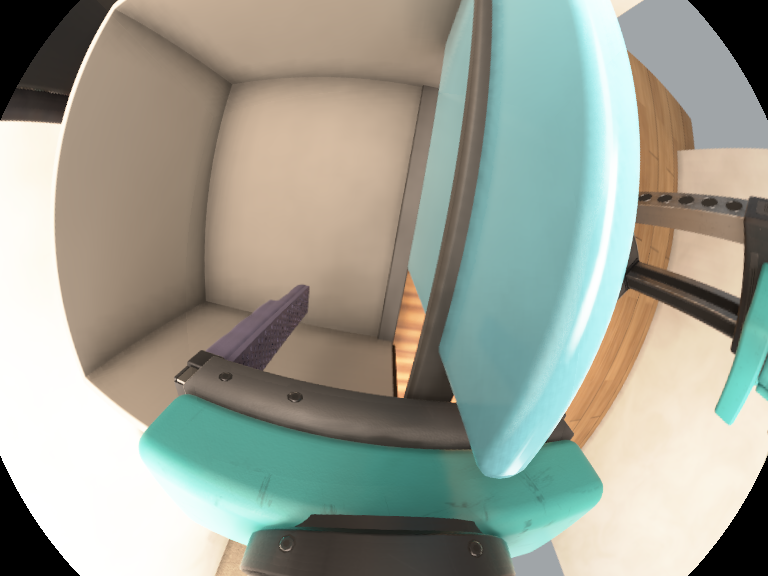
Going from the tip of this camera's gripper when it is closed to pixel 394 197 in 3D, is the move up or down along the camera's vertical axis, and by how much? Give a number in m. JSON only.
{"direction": "up", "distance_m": 0.117}

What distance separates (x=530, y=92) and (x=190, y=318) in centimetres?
34.4

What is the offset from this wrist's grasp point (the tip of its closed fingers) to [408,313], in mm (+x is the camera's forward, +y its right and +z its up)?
(97, 29, -11)

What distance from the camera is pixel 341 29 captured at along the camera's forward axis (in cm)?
12.9

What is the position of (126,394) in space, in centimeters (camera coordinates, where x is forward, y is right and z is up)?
(10.9, -19.9, -8.2)

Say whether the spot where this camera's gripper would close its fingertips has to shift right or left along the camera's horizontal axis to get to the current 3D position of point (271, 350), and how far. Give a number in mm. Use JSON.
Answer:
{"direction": "left", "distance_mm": 65}

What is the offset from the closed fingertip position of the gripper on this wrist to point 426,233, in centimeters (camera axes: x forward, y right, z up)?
(-8.0, 2.1, 4.8)

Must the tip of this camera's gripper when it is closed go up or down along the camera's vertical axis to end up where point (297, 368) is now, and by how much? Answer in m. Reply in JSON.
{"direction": "down", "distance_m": 0.053}

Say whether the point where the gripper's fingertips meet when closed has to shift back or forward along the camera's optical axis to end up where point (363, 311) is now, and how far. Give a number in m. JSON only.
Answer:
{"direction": "forward", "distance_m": 0.088}

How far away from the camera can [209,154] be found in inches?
9.15

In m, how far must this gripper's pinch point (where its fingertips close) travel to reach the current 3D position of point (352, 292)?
0.091

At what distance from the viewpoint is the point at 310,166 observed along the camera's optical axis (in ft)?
0.820

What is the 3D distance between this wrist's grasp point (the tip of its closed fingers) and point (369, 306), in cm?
8.8

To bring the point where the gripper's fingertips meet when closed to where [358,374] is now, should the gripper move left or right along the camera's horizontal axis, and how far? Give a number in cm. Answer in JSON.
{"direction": "left", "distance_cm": 2.4}

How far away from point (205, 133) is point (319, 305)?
10.34 inches

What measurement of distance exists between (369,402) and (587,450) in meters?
2.675

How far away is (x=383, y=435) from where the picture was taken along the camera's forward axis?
0.192 ft

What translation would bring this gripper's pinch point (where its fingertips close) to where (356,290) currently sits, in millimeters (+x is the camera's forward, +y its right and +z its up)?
(81, -32, 17)

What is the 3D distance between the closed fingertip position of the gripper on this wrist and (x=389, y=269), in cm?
8.5

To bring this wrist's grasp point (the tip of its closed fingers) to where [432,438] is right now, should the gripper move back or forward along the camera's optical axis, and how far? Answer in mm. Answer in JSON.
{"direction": "back", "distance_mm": 148}
